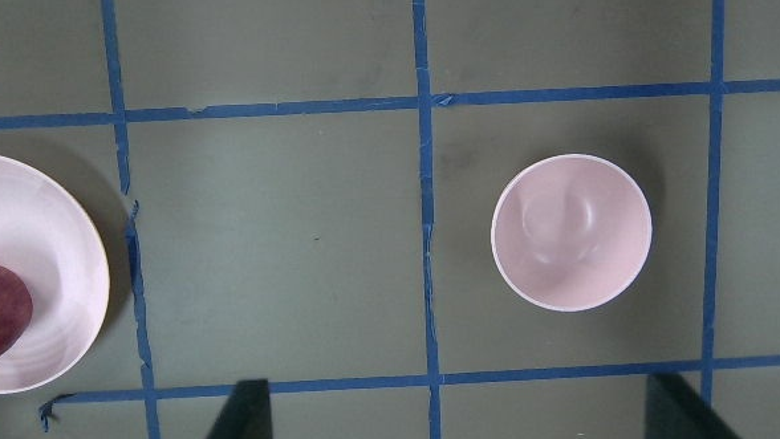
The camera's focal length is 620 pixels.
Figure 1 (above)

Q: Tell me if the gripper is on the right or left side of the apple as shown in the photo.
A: Right.
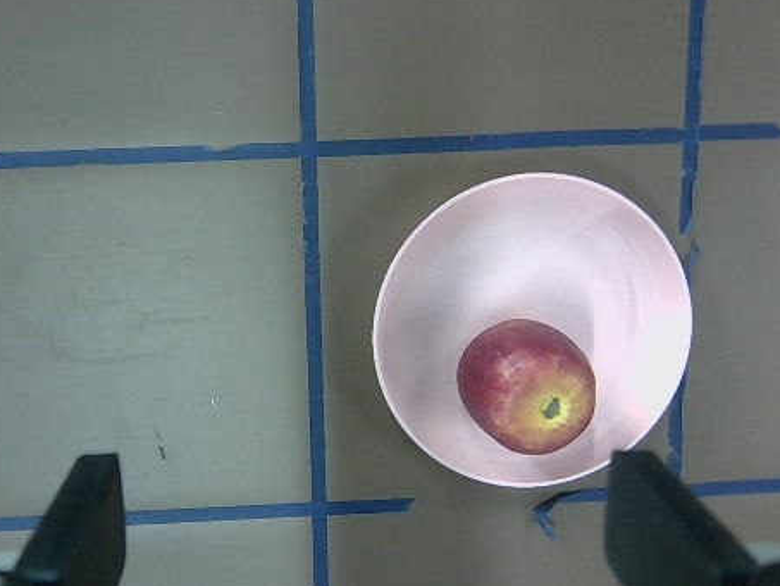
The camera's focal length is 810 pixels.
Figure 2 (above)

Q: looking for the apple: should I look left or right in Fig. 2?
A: Right.
